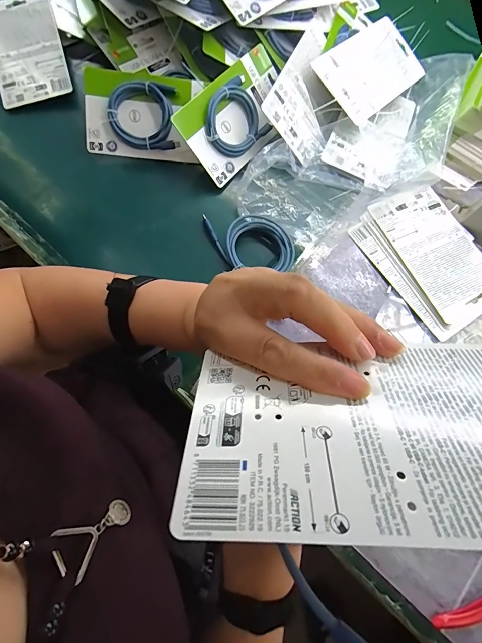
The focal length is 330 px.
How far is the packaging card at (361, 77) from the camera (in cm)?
46.5
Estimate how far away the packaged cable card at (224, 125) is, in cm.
44.5
